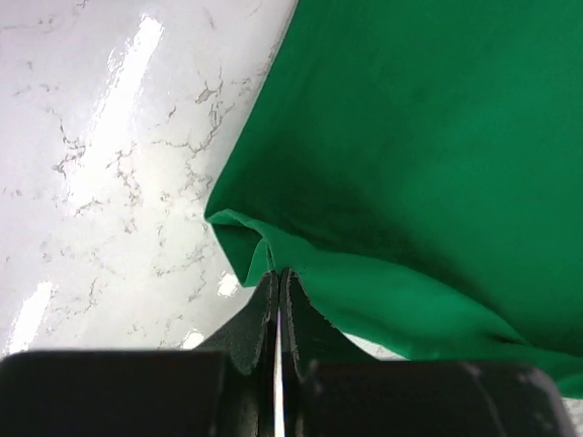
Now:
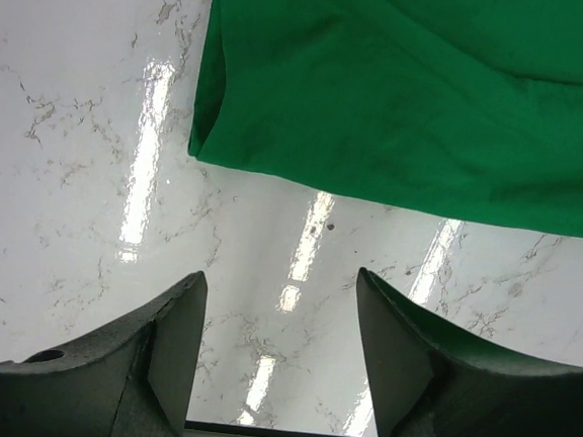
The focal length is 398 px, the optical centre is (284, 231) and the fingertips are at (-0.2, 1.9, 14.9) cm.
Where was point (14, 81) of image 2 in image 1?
[56, 123]
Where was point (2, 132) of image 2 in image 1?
[32, 161]
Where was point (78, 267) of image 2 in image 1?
[72, 283]
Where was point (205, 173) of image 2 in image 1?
[206, 228]
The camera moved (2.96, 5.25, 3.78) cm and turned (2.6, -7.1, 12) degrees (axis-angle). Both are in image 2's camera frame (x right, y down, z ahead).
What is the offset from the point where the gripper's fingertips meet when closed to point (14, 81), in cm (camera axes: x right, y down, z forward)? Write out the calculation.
Match in image 1: (56, 123)
Lens distortion: small
Without the rotation = (56, 123) rotated by (-2.6, 7.1, -12) degrees = (105, 189)
Parallax in y = 189 − 81 = 108 px
Pixels from centre = 189 − 231 = -42 px
Depth = (focal length × move down − pixels from centre × move ahead) / parallax = (398 × 5.25 − (-42) × 3.78) / 108 = (2089.5 − (-158.76)) / 108 = 2248.26 / 108 = 20.8 cm
Right of the camera ≈ -14.3 cm
Down from the camera ≈ -8.0 cm
Offset = (right, down, depth) − fingertips = (-14.3, -8.0, 20.8) − (-0.2, 1.9, 14.9) = (-14.1, -9.9, 5.9) cm
If I closed now, would that point be between the fingertips? no
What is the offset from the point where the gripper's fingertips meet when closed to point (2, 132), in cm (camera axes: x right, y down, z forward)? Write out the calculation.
Match in image 1: (32, 161)
Lens distortion: small
Without the rotation = (32, 161) rotated by (-2.6, 7.1, -12) degrees = (91, 228)
Parallax in y = 228 − 132 = 96 px
Pixels from centre = 228 − 231 = -3 px
Depth = (focal length × move down − pixels from centre × move ahead) / parallax = (398 × 5.25 − (-3) × 3.78) / 96 = (2089.5 − (-11.34)) / 96 = 2100.84 / 96 = 21.9 cm
Right of the camera ≈ -15.7 cm
Down from the camera ≈ -5.5 cm
Offset = (right, down, depth) − fingertips = (-15.7, -5.5, 21.9) − (-0.2, 1.9, 14.9) = (-15.5, -7.4, 7.0) cm
If I closed now, would that point be between the fingertips? no
